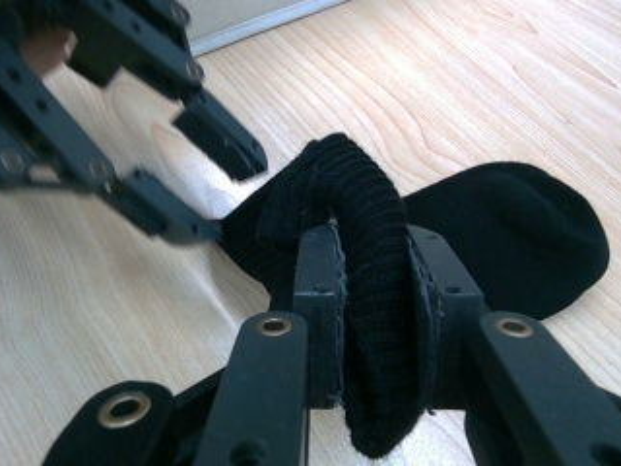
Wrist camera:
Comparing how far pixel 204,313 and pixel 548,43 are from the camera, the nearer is pixel 204,313.
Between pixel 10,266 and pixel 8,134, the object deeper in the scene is pixel 10,266.
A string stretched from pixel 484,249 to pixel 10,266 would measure 8.7 inches.
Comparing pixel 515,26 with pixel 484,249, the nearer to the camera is pixel 484,249.
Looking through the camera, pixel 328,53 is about 11.3 inches away.
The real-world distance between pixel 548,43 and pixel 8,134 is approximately 13.6 inches.
